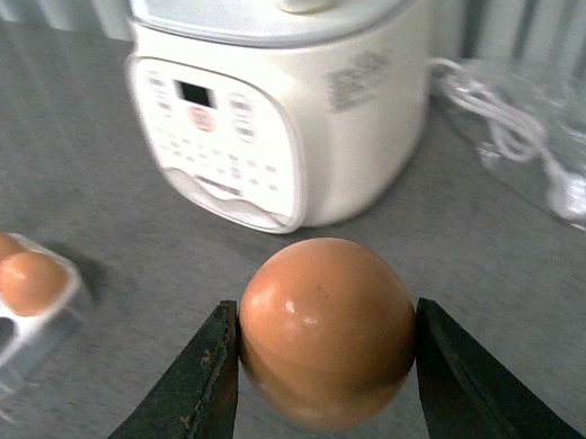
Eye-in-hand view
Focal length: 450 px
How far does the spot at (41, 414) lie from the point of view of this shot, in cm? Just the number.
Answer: 28.6
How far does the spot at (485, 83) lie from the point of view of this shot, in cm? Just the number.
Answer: 43.7
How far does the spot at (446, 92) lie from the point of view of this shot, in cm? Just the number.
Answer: 47.1
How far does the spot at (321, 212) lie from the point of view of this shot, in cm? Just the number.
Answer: 32.8
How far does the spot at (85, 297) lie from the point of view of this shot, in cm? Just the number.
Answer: 33.0
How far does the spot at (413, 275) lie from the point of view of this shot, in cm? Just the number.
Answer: 33.5
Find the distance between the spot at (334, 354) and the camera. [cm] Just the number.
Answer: 8.5
